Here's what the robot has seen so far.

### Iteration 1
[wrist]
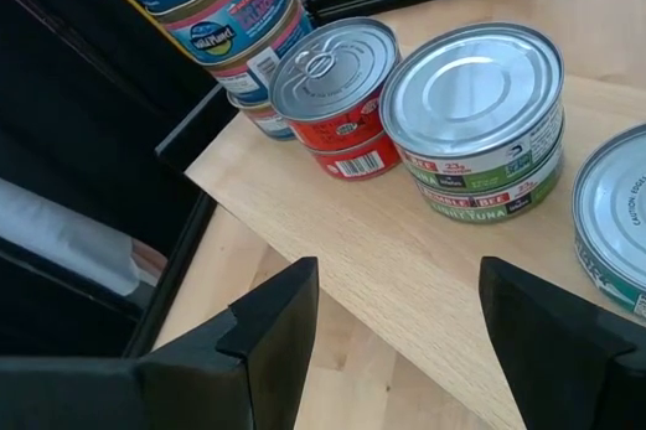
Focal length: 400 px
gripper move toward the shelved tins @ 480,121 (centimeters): right: 4.4, up: 3.2, forward: 8.8

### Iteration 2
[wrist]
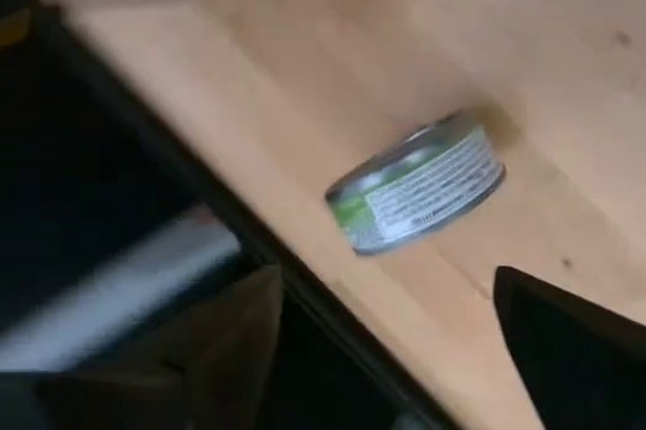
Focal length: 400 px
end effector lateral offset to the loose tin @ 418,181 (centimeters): right: 1.5

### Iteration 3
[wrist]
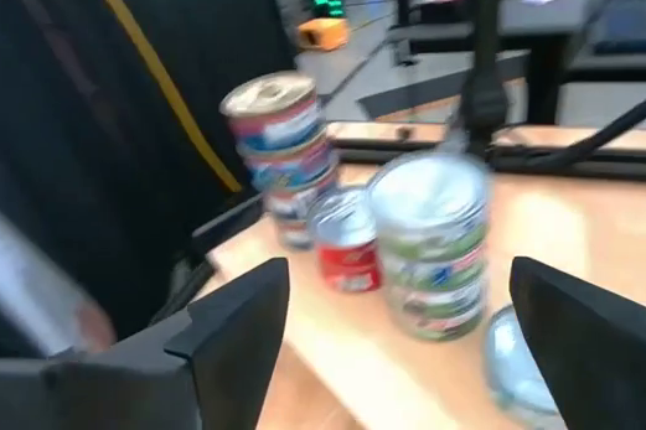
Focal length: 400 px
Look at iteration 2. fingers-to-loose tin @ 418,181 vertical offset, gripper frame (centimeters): up: 0.9
